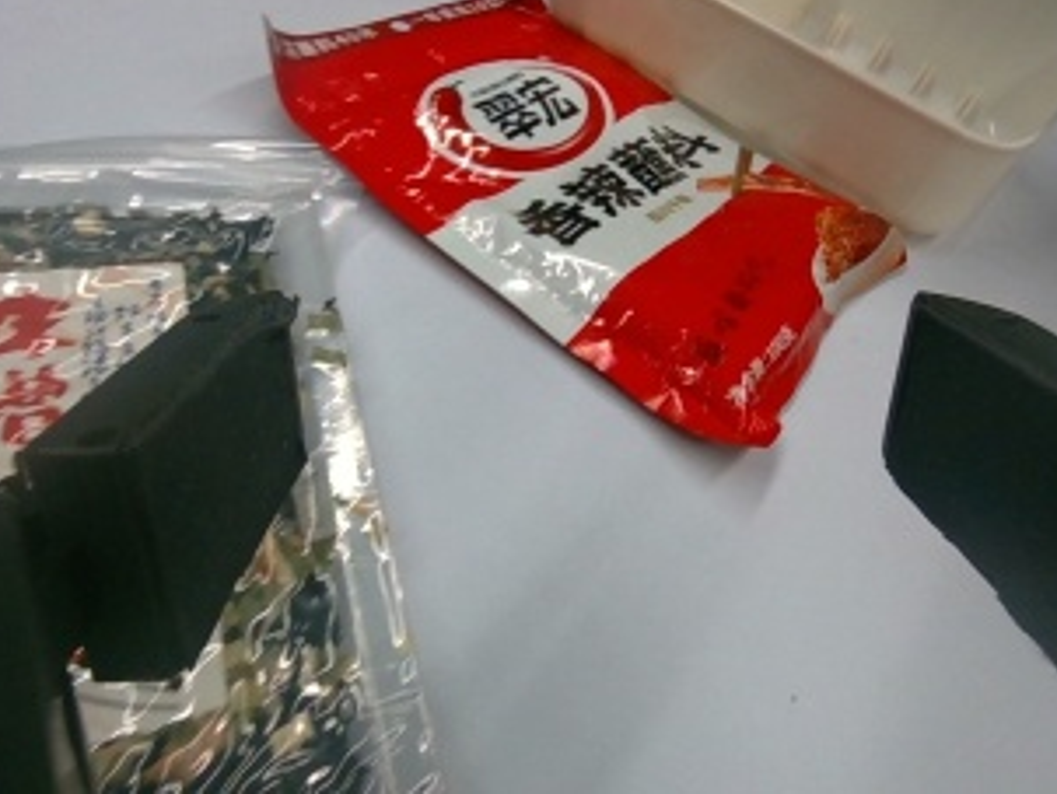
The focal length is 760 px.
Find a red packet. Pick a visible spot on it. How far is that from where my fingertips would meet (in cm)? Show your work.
Where the fingertips would meet: at (582, 340), depth ~ 10.8 cm
Red packet: at (677, 257), depth ~ 24.9 cm
Forward = object depth - fingertip depth = 24.9 - 10.8 = 14.1 cm
Right of the fingertips ~ 3.7 cm
Down from the fingertips ~ -3.4 cm
Total distance = sqrt(forward**2 + right**2 + down**2) = sqrt(14.1**2 + 3.7**2 + (-3.4)**2) = 15.0 cm
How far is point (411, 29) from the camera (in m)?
0.312
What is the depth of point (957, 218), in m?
0.297
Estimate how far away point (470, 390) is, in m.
0.218
